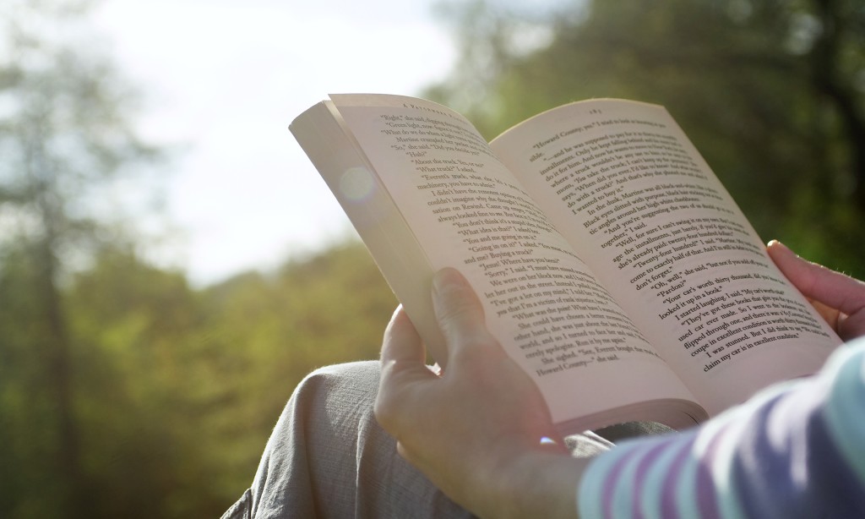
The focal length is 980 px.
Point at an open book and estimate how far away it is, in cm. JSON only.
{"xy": [572, 250], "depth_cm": 40.9}
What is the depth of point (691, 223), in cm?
43.9
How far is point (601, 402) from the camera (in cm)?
33.8
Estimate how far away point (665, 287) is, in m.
0.413
